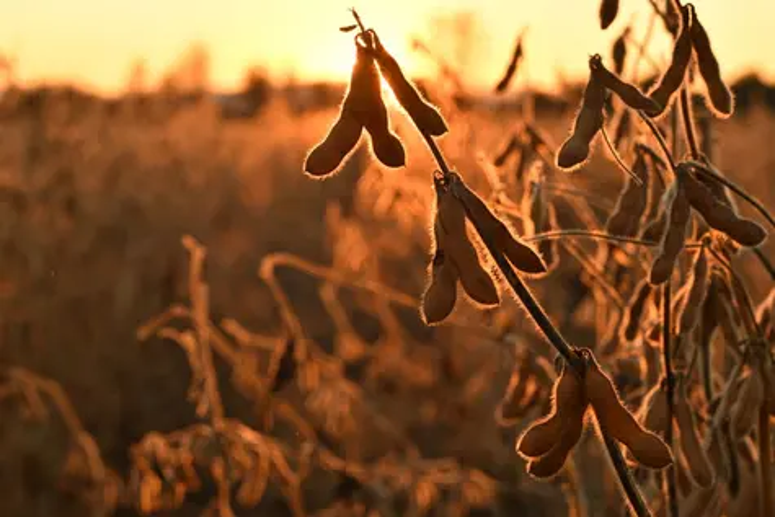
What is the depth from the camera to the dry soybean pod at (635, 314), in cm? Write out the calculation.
Edges: (646, 279), (626, 340)
Actual size parallel to the image plane: about 3.1 cm
Apparent size = sqrt((646 - 626)^2 + (340 - 279)^2) = 64 px
Focal length: about 1870 px
Depth = focal length * actual size / apparent size = 1870 * 3.1 / 64 = 90.6 cm
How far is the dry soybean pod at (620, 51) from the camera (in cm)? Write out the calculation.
Edges: (626, 27), (619, 75)
Actual size parallel to the image plane: about 2.7 cm
Apparent size = sqrt((626 - 619)^2 + (75 - 27)^2) = 49 px
Depth = focal length * actual size / apparent size = 1870 * 2.7 / 49 = 103.0 cm
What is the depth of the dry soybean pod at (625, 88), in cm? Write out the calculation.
Edges: (589, 57), (656, 112)
Actual size parallel to the image plane: about 3.5 cm
Apparent size = sqrt((656 - 589)^2 + (112 - 57)^2) = 87 px
Depth = focal length * actual size / apparent size = 1870 * 3.5 / 87 = 75.2 cm
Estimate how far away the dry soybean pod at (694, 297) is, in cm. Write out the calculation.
Edges: (707, 249), (682, 335)
Actual size parallel to the image plane: about 3.9 cm
Apparent size = sqrt((707 - 682)^2 + (335 - 249)^2) = 90 px
Depth = focal length * actual size / apparent size = 1870 * 3.9 / 90 = 81.0 cm
